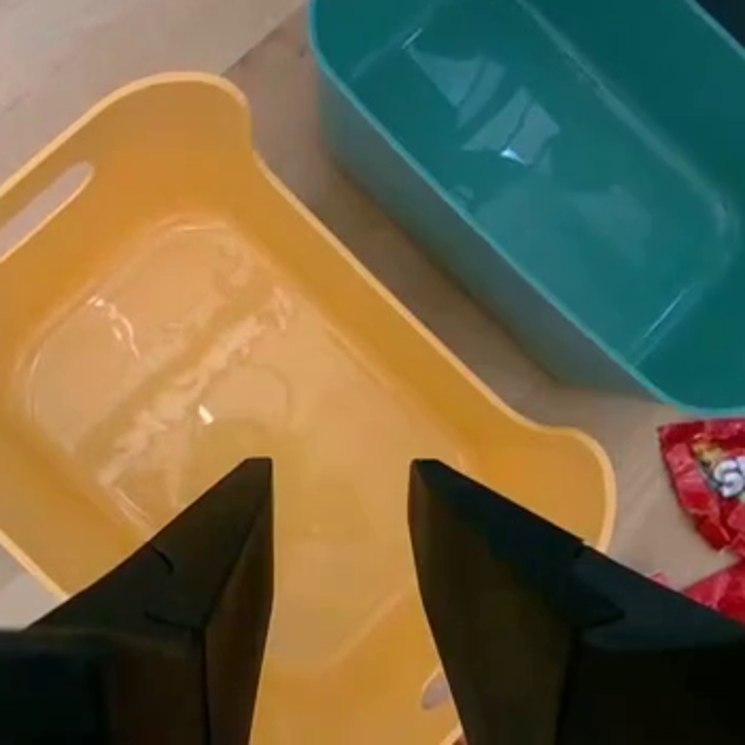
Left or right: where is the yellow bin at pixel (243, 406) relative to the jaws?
From what I can see, left.
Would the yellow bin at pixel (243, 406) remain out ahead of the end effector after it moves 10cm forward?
Yes.
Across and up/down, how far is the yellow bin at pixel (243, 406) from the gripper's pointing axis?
You'd move 3.0cm left and 5.1cm down.
